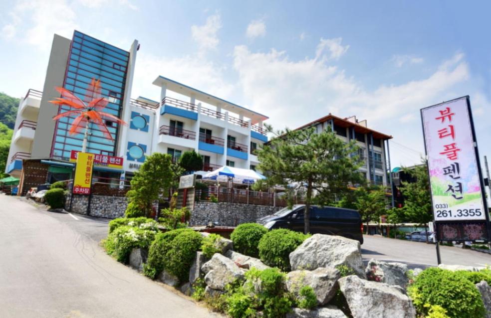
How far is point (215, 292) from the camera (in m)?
5.398
